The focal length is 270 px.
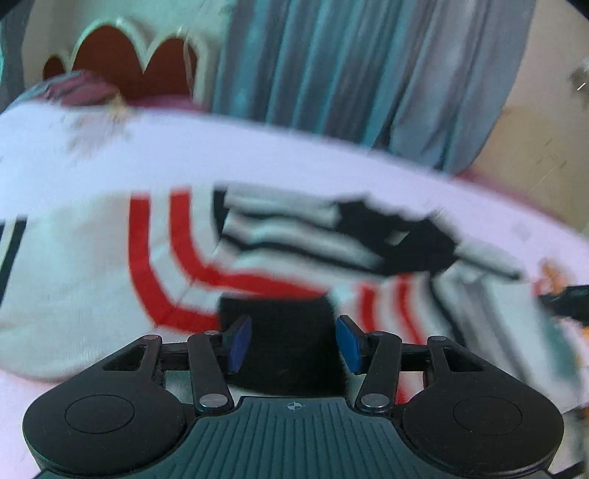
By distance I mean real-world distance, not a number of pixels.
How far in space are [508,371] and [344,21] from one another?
1420 millimetres

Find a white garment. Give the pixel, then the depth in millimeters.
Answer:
[91, 265], 148 millimeters

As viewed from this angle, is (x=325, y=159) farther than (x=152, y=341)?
Yes

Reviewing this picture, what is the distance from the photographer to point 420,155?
1.248 meters

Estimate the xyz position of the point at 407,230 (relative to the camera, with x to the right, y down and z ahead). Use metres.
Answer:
(0.111, -0.024, 0.256)

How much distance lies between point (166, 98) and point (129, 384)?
163.4 centimetres

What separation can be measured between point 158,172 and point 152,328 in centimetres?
17.7

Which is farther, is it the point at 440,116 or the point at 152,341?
the point at 440,116

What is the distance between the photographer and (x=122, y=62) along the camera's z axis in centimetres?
106.2

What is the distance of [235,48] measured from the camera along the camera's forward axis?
1056 millimetres

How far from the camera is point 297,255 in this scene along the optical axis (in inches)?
7.84

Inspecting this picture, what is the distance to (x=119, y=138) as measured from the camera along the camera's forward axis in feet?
0.948

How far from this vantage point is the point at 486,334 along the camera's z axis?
0.178 metres

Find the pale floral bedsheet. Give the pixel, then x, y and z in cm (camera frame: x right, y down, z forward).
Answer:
[257, 155], at (-4.4, -11.7, 30.9)

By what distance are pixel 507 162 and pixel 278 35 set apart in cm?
151.8

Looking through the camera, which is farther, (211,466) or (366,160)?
(366,160)

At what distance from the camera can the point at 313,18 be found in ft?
3.096

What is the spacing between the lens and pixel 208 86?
1.207 meters

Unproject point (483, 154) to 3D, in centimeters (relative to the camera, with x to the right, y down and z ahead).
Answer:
(112.3, -59.4, 128.3)
